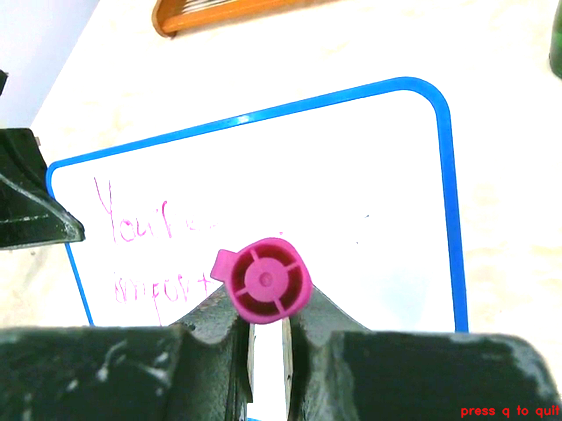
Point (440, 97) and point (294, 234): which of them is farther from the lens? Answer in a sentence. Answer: Point (294, 234) is further.
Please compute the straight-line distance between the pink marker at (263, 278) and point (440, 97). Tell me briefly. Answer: Estimated: 121 millimeters.
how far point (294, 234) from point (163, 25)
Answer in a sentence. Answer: That's roughly 453 millimeters.
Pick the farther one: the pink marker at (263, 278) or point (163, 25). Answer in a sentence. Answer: Point (163, 25) lies farther out.
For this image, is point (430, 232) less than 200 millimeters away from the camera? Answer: Yes.
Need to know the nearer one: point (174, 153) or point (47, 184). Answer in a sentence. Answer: Point (174, 153) is nearer the lens.
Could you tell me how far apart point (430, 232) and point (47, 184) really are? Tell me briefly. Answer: Looks like 291 millimeters.
